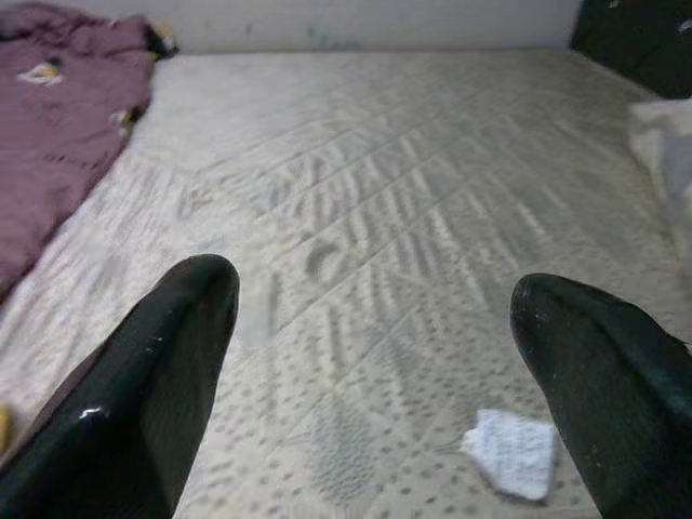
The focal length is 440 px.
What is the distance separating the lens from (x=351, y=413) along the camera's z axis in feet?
1.39

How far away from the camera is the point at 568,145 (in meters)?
0.89

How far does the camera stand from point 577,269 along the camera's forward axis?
1.944ft

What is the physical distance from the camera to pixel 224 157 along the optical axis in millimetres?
809

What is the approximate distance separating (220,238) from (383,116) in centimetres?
51.1

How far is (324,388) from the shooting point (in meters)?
0.44

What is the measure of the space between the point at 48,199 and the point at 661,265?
2.966 feet

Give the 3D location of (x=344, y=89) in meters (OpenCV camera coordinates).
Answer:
(-0.012, -0.426, 1.082)

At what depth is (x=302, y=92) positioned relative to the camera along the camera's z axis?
105.6cm

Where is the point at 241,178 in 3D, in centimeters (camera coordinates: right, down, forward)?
(-18.4, -14.1, 75.0)

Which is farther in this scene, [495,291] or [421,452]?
[495,291]

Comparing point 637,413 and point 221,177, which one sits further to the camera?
point 221,177

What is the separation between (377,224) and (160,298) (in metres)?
0.59

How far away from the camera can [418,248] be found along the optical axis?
24.30 inches

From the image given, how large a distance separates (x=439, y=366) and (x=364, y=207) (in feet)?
1.01

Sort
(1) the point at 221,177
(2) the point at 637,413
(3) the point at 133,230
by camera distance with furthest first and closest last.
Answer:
(1) the point at 221,177 → (3) the point at 133,230 → (2) the point at 637,413

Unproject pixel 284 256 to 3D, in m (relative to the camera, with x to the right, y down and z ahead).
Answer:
(-0.088, -0.006, 0.597)

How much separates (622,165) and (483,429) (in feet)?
2.25

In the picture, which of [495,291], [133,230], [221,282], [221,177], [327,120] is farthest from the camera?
[327,120]

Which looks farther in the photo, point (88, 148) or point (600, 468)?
point (88, 148)

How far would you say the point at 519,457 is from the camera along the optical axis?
369 mm

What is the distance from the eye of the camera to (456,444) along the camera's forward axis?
15.86 inches

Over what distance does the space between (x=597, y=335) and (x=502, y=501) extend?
0.36 metres
